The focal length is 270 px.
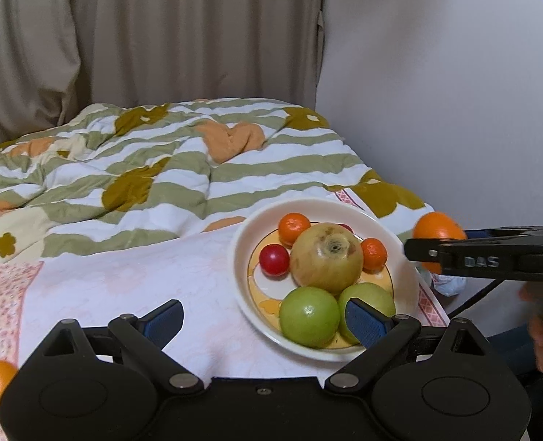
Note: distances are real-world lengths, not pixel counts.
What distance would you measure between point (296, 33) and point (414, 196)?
40.92 inches

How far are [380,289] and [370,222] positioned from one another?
11.6 centimetres

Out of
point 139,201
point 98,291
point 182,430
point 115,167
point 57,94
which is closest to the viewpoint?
point 182,430

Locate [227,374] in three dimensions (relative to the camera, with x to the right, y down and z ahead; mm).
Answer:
(-37, 130, 203)

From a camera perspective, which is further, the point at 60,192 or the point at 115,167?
the point at 115,167

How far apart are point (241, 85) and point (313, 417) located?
1423 mm

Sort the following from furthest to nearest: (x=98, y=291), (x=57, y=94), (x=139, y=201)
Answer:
1. (x=57, y=94)
2. (x=139, y=201)
3. (x=98, y=291)

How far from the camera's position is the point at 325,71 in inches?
44.50

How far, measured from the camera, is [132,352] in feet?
0.23

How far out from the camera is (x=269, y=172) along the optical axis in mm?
749

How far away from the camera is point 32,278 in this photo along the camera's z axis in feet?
0.80

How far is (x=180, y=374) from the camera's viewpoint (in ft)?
0.20

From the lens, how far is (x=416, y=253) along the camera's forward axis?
18.4 cm

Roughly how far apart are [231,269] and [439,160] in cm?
75.4

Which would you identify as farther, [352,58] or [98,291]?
[352,58]

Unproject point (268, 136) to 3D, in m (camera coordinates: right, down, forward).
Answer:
(-0.008, -0.275, 0.868)

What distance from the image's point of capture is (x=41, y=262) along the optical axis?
27.9cm

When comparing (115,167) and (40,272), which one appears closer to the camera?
(40,272)

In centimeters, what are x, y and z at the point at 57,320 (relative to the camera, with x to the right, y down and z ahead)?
(-22.5, 10.0, 20.5)

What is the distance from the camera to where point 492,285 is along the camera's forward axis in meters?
0.43

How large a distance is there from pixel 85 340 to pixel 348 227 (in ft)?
0.94

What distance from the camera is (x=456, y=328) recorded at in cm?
7.9

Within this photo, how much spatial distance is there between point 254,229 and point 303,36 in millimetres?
1222
